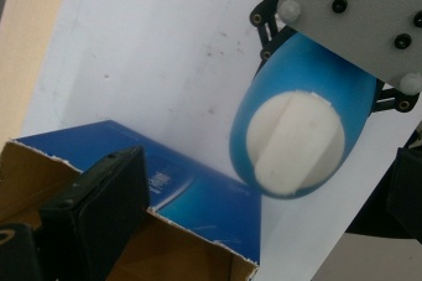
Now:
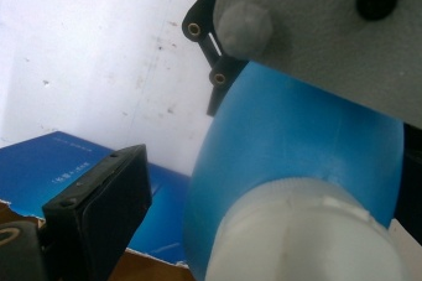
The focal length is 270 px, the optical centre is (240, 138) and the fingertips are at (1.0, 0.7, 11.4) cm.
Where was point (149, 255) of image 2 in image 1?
[190, 231]
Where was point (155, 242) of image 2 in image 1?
[195, 221]
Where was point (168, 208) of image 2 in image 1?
[204, 196]
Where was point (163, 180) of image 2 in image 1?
[198, 172]
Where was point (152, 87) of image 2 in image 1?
[198, 88]
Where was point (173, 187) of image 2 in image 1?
[207, 179]
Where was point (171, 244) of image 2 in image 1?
[208, 225]
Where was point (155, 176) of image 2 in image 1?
[190, 169]
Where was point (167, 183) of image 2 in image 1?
[201, 176]
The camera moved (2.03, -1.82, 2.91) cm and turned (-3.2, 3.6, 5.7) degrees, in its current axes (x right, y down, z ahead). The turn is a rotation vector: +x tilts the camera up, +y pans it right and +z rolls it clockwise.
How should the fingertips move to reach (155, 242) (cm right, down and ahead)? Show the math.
In image 1: (195, 221)
Lens distortion: small
Corrected for the turn = (195, 221) rotated by (3.2, -3.6, -5.7) degrees = (186, 210)
Shift in y = 210 - 242 = -32 px
Pixels from centre = 210 - 138 = 72 px
Depth = (focal length * move down - pixels from centre * move ahead) / shift = (270 * (-1.82) - 72 * 2.91) / (-32) = (-491.4 - 209.52) / (-32) = -700.92 / (-32) = 21.9 cm
Right of the camera = (x - centre x) * depth / focal length = (155 - 240) * 21.9 / 270 = -6.9 cm
Down from the camera = (y - centre y) * depth / focal length = (242 - 138) * 21.9 / 270 = 8.4 cm
From the fingertips = (right, down, depth) - fingertips = (-6.9, 8.4, 21.9) - (1.0, 0.7, 11.4) = (-7.9, 7.7, 10.5) cm
Between the fingers? no
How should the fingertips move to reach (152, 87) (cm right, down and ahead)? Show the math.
In image 1: (198, 88)
Lens distortion: small
Corrected for the turn = (198, 88) rotated by (3.2, -3.6, -5.7) degrees = (174, 77)
Shift in x = 174 - 152 = 22 px
Pixels from centre = 174 - 240 = -66 px
Depth = (focal length * move right - pixels from centre * move ahead) / shift = (270 * 2.03 - (-66) * 2.91) / 22 = (548.1 - (-192.06)) / 22 = 740.16 / 22 = 33.6 cm
Right of the camera ~ -11.0 cm
Down from the camera ~ -6.5 cm
From the fingertips = (right, down, depth) - fingertips = (-11.0, -6.5, 33.6) - (1.0, 0.7, 11.4) = (-12.0, -7.2, 22.2) cm
Between the fingers? no
